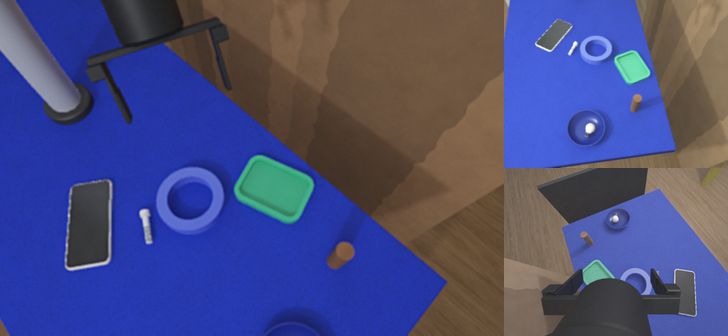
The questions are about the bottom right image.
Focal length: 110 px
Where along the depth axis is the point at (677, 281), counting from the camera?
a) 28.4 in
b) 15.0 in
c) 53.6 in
b)
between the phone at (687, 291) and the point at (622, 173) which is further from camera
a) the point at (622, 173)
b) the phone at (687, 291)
a)
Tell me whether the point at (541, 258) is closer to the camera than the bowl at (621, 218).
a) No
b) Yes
a)
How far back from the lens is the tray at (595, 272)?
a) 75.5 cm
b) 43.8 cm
b)
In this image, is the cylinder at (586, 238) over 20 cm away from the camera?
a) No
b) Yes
b)
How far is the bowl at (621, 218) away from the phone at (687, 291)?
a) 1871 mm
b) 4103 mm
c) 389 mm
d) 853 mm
c)
